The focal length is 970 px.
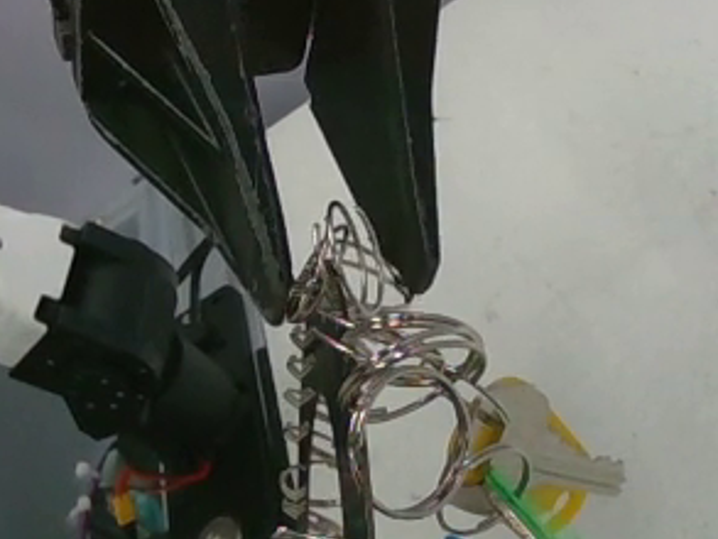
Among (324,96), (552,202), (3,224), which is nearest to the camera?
(324,96)

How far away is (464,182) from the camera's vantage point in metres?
0.568

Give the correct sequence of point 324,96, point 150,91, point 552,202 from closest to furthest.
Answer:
point 150,91 → point 324,96 → point 552,202

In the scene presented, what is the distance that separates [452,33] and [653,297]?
280 mm

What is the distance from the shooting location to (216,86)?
18.8 centimetres

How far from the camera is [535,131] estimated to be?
0.551 metres

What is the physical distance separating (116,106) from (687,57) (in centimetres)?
38.8

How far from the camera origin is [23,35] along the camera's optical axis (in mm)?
672

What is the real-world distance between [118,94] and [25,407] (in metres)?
0.475

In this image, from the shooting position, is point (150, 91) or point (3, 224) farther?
point (3, 224)

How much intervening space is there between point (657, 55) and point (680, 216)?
0.371 feet

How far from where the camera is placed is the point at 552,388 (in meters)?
0.459

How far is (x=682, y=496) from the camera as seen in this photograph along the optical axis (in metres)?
0.394

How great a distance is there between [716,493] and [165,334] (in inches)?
10.14

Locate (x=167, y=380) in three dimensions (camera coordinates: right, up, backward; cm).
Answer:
(-9.4, -5.5, -48.2)

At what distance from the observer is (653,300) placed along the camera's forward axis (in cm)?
44.9

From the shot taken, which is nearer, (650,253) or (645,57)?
(650,253)

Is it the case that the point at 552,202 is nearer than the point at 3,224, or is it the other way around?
the point at 3,224

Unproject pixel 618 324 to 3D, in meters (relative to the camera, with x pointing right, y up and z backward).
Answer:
(0.123, -0.026, -0.454)

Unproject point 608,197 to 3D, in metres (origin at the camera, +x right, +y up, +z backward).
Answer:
(0.129, 0.038, -0.495)

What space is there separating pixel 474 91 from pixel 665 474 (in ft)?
0.951

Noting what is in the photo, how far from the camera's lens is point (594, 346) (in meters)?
0.455

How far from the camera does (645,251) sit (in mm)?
465
